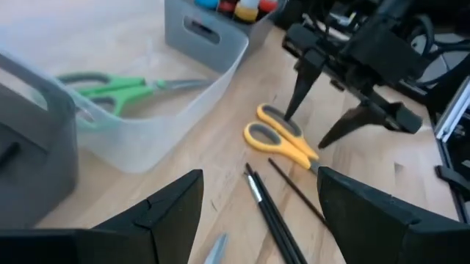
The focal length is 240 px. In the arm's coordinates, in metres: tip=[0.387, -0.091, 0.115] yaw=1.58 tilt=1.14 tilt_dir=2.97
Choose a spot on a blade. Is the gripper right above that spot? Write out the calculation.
Blade: at (214, 248)
Going straight down, the gripper lands at: (195, 254)
Offset right in the picture ≈ 0.014 m
Offset up in the picture ≈ 0.006 m
Picture right, in the arm's axes = (cos(yaw), sin(yaw)) = (cos(1.58), sin(1.58)) = (-0.009, 1.000)
Picture up, in the arm's axes = (-sin(yaw), cos(yaw)) = (-1.000, -0.009)
Move = offset right * picture right + offset up * picture up = 0.014 * (-0.009, 1.000) + 0.006 * (-1.000, -0.009) = (-0.006, 0.014) m
Goal = tip + move = (0.387, -0.091) + (-0.006, 0.014) = (0.381, -0.077) m
Distance to move = sqrt((-0.006)^2 + 0.014^2) = 0.015 m
Lined up (within 0.02 m)? 0.015 < 0.02, so yes
